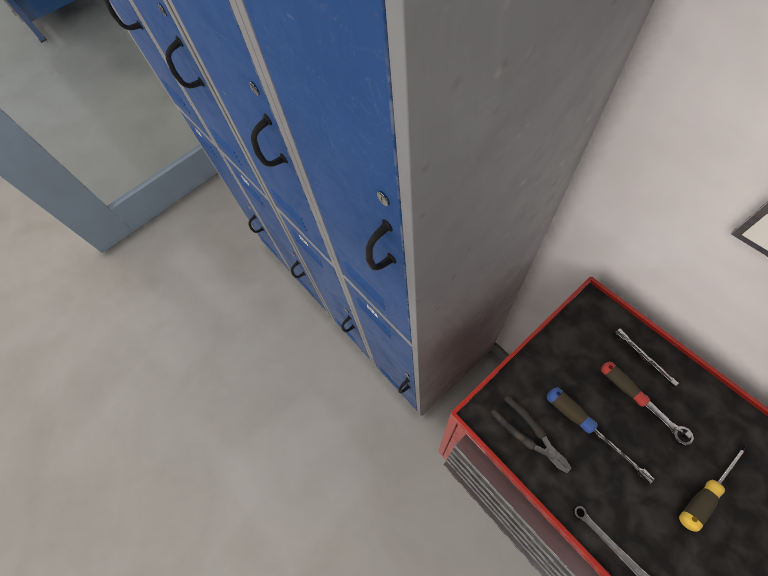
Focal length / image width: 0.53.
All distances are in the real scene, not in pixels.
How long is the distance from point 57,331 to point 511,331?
221.9 centimetres

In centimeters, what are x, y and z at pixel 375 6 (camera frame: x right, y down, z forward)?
(-0.6, -20.7, 30.8)

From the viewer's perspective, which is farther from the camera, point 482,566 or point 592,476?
point 482,566

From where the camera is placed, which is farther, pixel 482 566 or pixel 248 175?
pixel 482 566

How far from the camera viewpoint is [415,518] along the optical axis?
1633 mm

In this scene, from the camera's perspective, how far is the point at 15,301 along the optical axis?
2241 millimetres

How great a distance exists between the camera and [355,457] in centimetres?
175.1

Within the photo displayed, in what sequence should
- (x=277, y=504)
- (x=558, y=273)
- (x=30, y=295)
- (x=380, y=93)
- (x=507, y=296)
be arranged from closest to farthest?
(x=380, y=93) → (x=558, y=273) → (x=507, y=296) → (x=277, y=504) → (x=30, y=295)

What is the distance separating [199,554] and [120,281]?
1.411m

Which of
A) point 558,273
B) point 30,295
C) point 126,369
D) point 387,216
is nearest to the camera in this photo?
point 387,216

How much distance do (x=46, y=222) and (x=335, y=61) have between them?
2.839 meters

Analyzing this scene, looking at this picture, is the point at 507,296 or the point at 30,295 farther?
the point at 30,295

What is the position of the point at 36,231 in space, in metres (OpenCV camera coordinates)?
(-2.026, -0.329, 2.446)

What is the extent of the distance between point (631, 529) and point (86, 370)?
7.463ft

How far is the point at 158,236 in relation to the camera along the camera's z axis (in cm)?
235.4

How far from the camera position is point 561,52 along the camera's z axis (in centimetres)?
48.3

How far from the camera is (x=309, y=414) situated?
6.054 feet

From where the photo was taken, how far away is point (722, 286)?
76.9cm

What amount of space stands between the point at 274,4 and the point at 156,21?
624 mm

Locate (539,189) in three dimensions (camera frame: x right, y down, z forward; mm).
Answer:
(288, -182, 777)

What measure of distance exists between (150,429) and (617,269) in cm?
194.5

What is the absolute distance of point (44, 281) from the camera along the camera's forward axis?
2.283 metres

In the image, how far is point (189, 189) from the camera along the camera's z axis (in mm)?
2451
